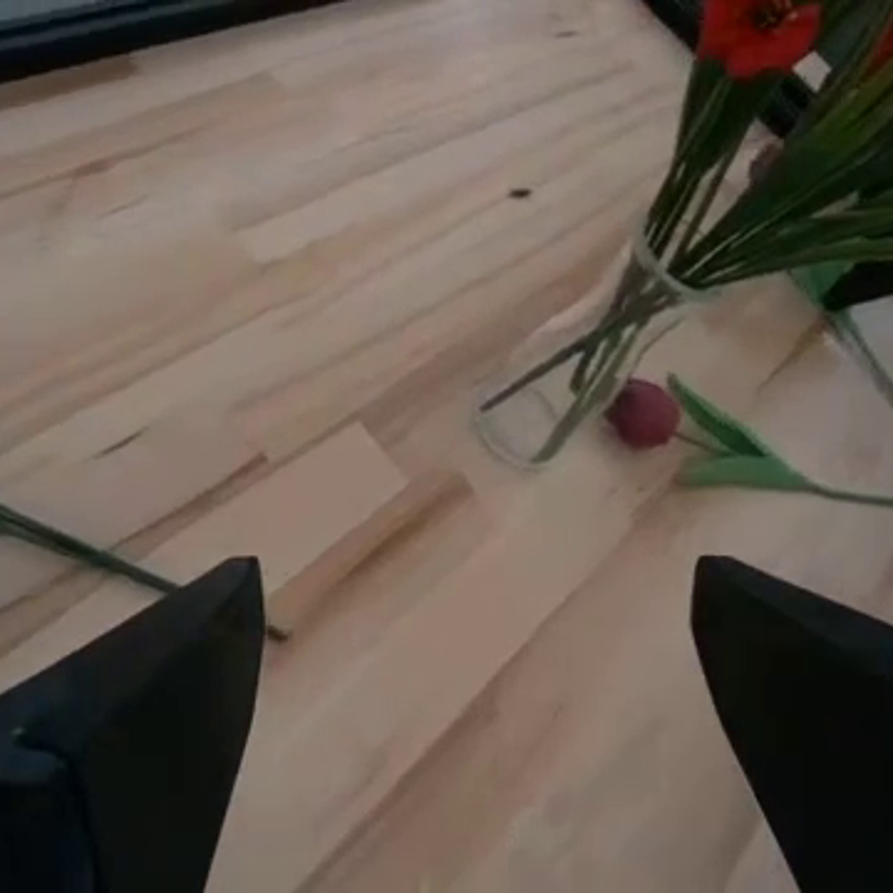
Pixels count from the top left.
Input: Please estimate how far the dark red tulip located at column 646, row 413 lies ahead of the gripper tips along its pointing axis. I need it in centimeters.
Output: 33.6 centimeters
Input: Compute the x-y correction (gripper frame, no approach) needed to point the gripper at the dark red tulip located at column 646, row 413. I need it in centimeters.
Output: right 12.0 centimeters; down 7.7 centimeters
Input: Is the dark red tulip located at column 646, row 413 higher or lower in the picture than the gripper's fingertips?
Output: higher
